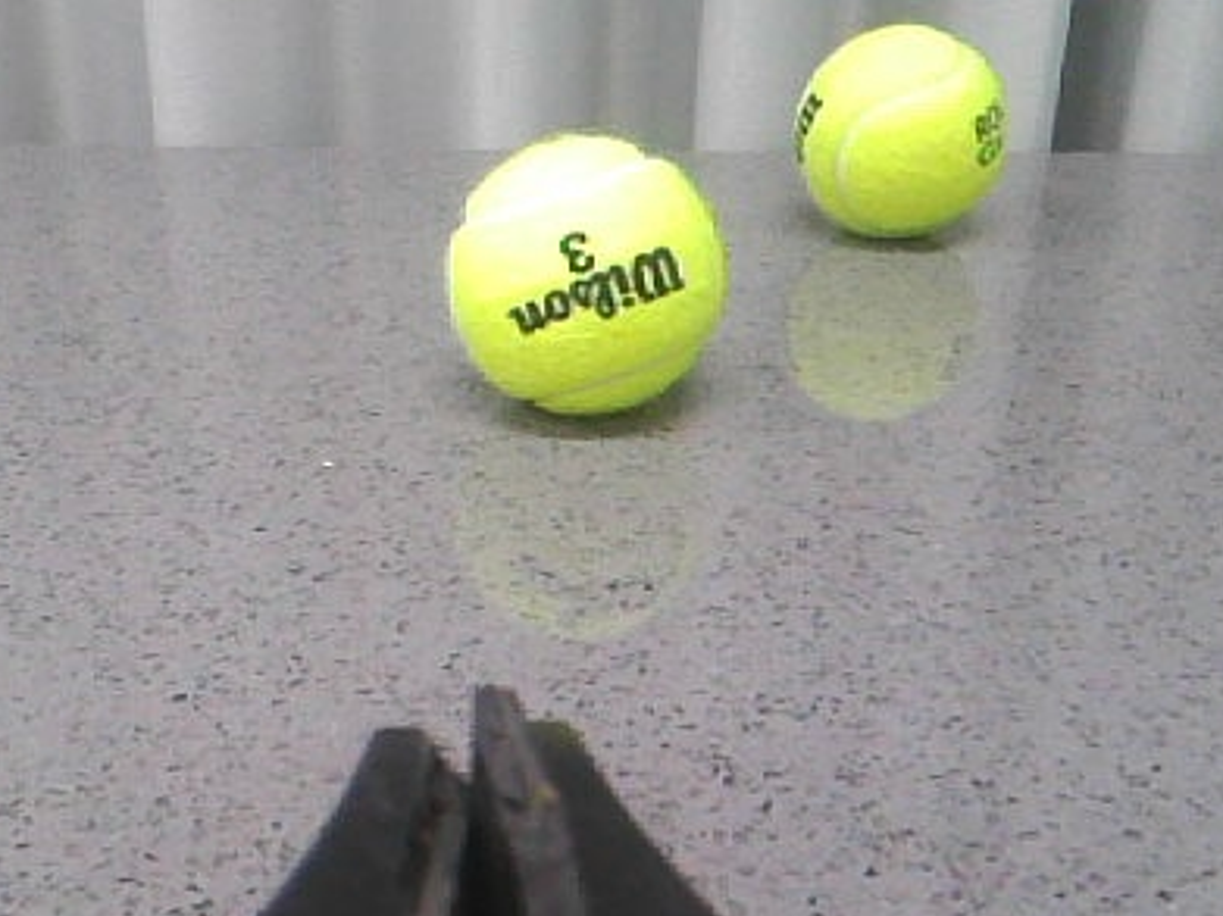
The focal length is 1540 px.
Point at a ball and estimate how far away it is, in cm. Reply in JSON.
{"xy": [589, 248], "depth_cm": 34.6}
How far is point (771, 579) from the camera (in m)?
0.307
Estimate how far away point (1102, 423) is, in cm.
37.4
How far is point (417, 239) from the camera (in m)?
0.524
